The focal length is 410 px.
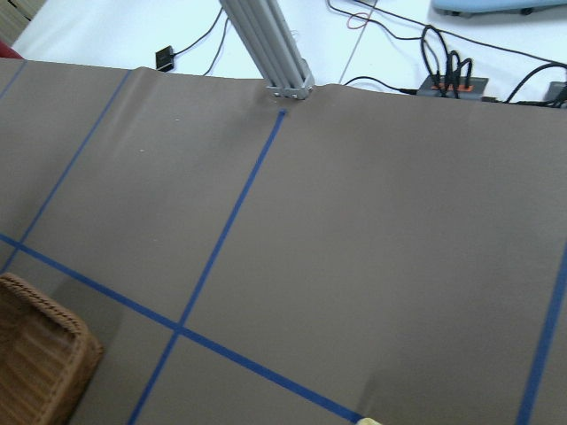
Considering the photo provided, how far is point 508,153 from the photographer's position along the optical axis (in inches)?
19.61

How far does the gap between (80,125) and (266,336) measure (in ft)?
1.846

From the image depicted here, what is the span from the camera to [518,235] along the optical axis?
0.448 m

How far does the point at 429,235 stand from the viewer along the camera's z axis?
0.472 metres

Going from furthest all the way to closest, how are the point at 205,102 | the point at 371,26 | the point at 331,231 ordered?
the point at 371,26 > the point at 205,102 > the point at 331,231

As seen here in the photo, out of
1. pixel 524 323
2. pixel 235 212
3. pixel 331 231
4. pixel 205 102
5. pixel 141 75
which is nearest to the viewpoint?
pixel 524 323

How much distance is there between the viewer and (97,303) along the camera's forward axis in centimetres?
59.4

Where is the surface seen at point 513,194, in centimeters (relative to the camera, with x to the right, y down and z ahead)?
(26.4, -1.9, 46.9)

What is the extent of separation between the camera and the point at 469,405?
1.299 ft

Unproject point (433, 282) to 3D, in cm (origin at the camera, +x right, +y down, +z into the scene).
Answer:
(16.5, 7.8, 44.9)

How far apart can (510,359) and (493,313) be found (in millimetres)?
45

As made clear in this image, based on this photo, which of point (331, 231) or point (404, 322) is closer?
point (404, 322)

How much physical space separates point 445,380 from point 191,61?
0.950m

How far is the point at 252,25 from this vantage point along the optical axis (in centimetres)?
54.1

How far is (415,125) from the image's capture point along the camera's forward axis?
1.804ft

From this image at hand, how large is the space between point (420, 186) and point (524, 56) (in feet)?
1.402

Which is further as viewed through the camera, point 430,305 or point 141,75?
point 141,75

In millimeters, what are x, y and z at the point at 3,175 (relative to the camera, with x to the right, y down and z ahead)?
(-526, -66, 766)

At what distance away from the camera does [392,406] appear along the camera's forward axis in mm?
410

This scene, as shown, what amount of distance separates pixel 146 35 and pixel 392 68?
0.743 meters

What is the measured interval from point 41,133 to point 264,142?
47.7cm

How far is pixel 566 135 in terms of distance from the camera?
0.495 m
